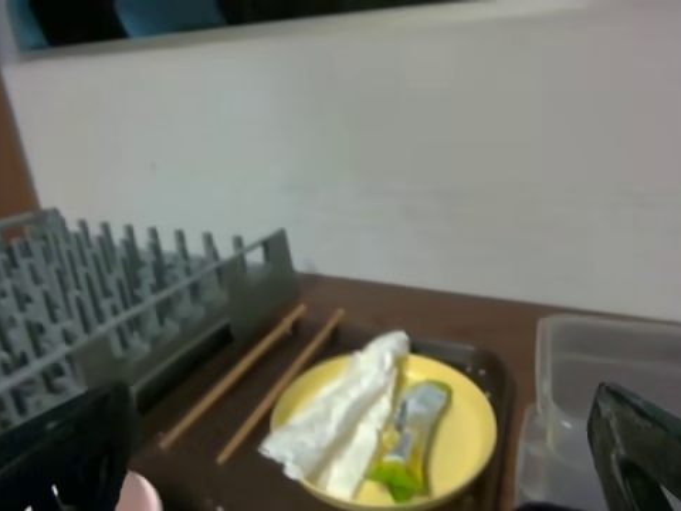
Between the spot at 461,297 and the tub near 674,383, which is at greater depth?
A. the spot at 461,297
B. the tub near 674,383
A. the spot at 461,297
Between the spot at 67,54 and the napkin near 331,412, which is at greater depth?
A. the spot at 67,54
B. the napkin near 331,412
A. the spot at 67,54
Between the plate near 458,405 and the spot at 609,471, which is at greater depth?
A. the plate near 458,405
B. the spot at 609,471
A. the plate near 458,405
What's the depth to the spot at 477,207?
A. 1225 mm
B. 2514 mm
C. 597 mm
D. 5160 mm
C. 597 mm
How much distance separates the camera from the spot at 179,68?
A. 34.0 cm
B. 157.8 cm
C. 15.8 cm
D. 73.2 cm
D. 73.2 cm
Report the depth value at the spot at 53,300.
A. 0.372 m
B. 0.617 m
B. 0.617 m
